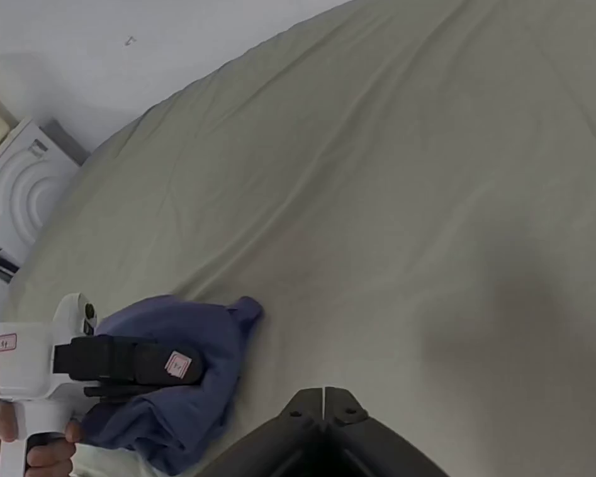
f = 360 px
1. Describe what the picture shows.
A hand holds a white and black handheld gripper device over a crumpled blue cloth on a wrinkled grey-green sheet, with dark gripper jaws at the bottom edge and a white appliance-like object with a round front at the left.
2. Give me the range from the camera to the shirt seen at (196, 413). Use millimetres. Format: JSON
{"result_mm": 247}
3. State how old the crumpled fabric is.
Can't tell from the photo.
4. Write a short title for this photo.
Gripper over a covered surface
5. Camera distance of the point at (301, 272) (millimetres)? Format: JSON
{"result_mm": 332}
